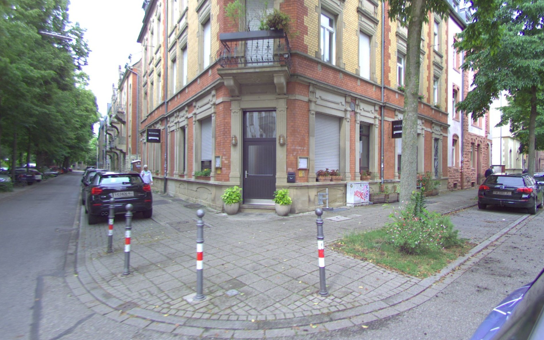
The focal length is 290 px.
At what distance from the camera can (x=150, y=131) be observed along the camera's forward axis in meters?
16.4

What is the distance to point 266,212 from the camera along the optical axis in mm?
9442

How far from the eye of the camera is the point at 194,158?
39.9ft

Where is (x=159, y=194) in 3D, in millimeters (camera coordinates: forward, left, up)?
(15809, 6172, -1310)

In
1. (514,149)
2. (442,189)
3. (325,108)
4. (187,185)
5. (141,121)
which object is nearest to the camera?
(325,108)

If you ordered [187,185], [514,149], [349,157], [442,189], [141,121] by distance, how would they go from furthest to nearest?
[514,149]
[141,121]
[442,189]
[187,185]
[349,157]

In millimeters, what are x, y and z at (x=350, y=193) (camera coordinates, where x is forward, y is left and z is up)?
(11111, -2988, -860)

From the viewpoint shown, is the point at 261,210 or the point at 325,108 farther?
the point at 325,108

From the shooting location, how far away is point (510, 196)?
35.5 ft

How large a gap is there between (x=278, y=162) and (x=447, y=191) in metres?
14.5

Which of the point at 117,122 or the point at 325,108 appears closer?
the point at 325,108

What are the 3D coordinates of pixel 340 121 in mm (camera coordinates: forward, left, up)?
(11336, -2659, 1822)

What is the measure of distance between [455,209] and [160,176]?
14.6 meters

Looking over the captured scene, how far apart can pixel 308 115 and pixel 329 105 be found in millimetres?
1259

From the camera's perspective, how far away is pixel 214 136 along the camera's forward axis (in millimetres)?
10351

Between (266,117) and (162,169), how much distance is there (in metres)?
8.37

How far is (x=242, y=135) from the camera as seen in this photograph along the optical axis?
979cm

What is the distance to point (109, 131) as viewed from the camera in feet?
152

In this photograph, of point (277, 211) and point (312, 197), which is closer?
point (277, 211)

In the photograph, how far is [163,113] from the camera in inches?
654

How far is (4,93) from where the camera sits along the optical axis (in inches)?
526

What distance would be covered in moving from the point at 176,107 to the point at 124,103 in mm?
24123

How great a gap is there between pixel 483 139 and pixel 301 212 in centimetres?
2311
